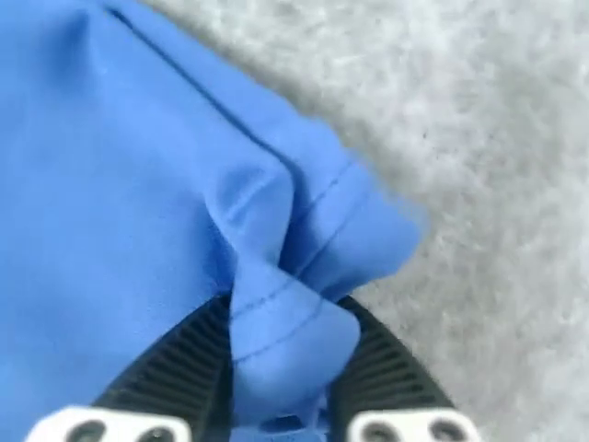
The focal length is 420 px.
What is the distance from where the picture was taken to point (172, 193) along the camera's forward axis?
0.13 m

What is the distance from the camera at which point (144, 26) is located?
11.5 centimetres

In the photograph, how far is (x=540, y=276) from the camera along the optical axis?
15.9 centimetres

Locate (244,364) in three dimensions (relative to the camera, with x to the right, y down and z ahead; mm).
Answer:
(-10, 32, 93)

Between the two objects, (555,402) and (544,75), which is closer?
(544,75)

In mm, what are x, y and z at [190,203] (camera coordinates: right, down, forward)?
(-31, -4, 126)

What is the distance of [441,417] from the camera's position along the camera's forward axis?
74mm

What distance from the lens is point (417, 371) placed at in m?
0.09

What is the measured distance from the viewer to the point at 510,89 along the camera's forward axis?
137mm

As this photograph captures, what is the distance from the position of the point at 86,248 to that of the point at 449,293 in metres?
0.13

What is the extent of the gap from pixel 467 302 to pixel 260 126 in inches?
4.03

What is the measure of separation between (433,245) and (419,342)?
39 millimetres

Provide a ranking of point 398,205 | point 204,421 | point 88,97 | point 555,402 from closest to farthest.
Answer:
point 204,421, point 88,97, point 398,205, point 555,402

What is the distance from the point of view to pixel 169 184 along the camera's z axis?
125mm

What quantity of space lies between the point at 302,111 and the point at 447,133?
0.162 feet

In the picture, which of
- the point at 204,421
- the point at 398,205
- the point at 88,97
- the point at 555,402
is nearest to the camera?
the point at 204,421

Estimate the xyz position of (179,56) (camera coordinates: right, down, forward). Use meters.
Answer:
(-0.031, -0.045, 0.117)

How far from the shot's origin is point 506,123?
0.461 ft

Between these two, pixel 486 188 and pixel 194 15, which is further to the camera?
pixel 486 188

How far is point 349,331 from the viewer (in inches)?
3.81

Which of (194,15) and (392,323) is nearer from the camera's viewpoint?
(194,15)

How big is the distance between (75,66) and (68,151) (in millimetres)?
24
